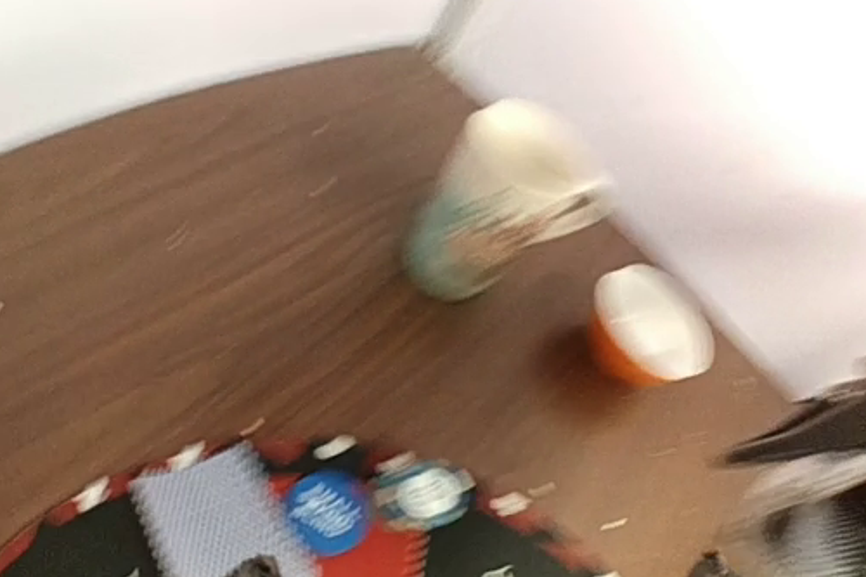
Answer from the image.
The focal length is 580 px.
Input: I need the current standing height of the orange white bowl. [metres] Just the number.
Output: 0.053
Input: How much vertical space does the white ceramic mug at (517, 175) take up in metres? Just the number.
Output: 0.137
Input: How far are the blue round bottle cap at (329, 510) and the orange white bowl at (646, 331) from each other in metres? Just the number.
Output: 0.347
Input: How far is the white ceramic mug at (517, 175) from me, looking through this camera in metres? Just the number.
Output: 0.375
